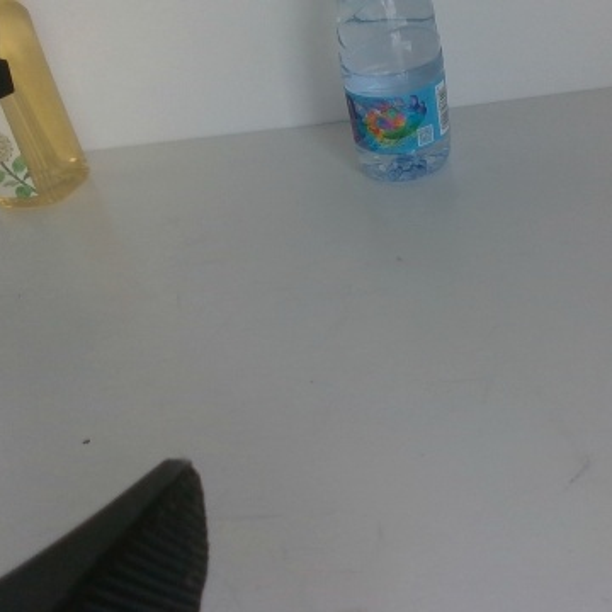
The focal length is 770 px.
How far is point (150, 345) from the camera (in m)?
0.40
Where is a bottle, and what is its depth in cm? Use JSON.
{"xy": [388, 34], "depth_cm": 46.7}
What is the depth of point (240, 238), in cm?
47.9
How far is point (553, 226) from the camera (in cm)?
44.7
